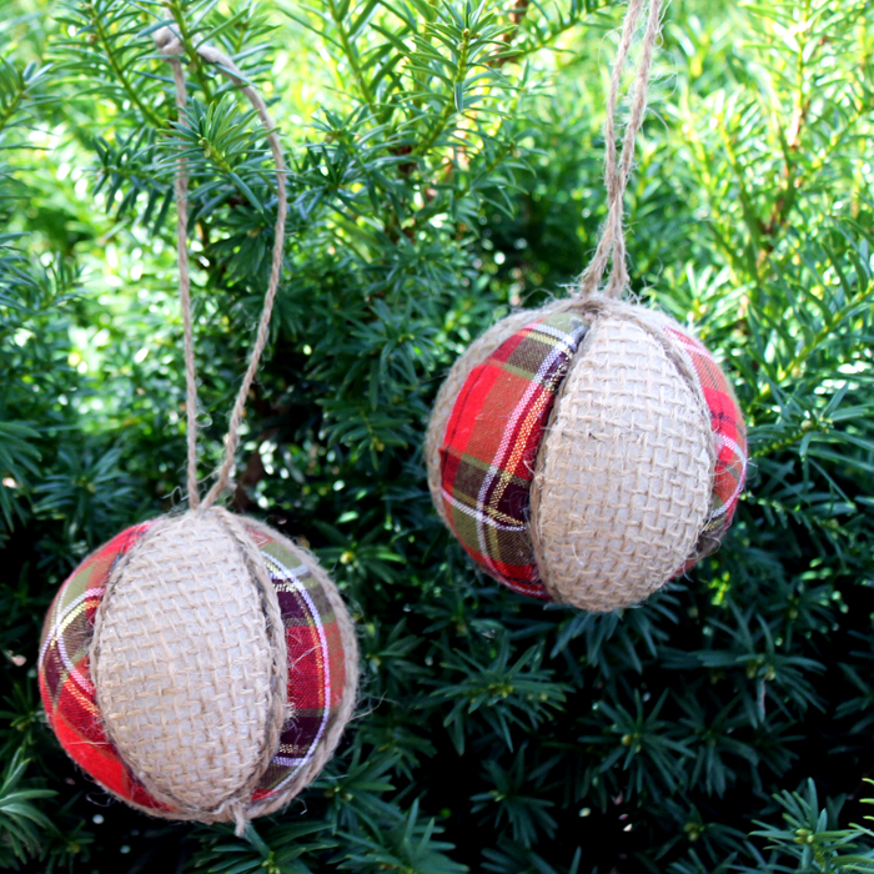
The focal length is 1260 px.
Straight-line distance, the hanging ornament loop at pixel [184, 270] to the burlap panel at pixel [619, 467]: 12.6 cm.
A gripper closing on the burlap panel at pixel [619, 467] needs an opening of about 4.2 cm.
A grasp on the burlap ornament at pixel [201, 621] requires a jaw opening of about 7.4 cm.
